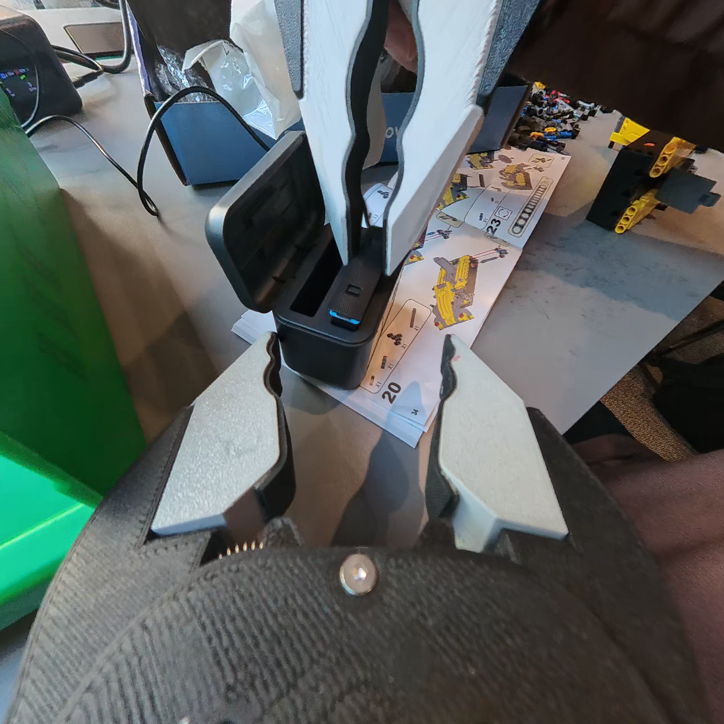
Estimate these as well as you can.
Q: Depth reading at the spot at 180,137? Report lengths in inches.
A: 8.4
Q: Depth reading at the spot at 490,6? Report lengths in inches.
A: 3.4
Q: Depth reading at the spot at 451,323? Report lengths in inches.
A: 7.9
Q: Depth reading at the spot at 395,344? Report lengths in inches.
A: 7.4
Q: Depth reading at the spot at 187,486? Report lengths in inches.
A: 2.6
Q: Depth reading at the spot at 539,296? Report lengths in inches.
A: 8.9
